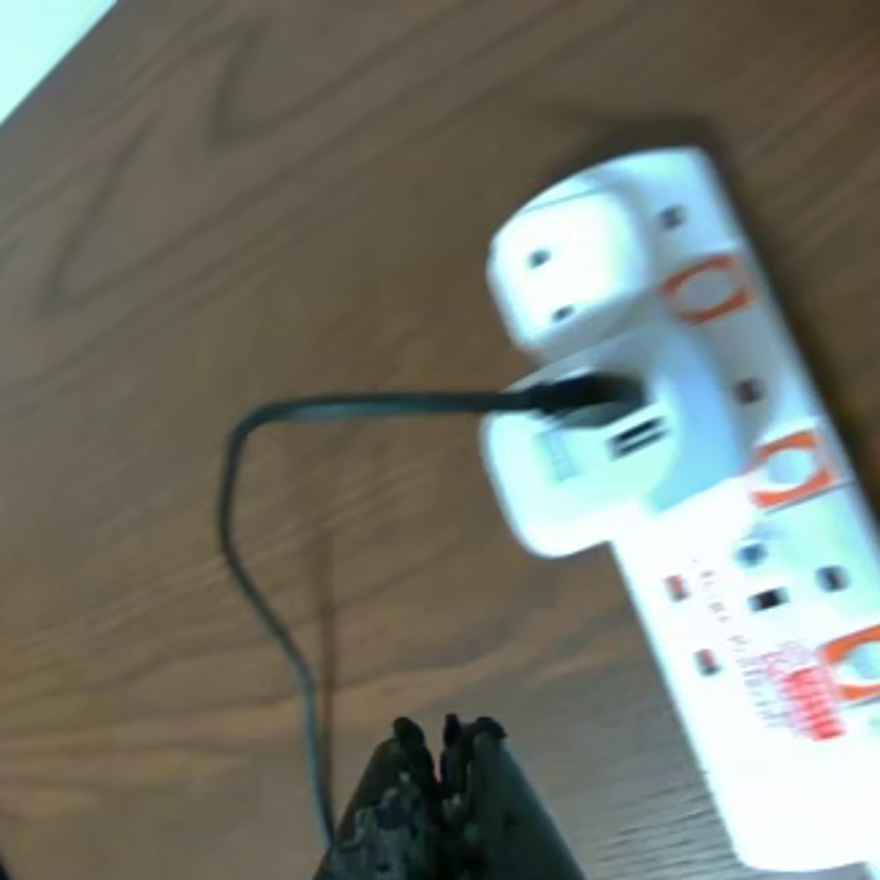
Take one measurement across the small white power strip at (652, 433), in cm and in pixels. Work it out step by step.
Real size ≈ 20.4 cm
Edges: (541, 194), (853, 861)
Apparent size = √((853 − 541)² + (861 − 194)²) = 736 px
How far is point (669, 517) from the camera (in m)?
0.25
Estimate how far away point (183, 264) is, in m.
0.39
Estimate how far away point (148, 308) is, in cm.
40.6
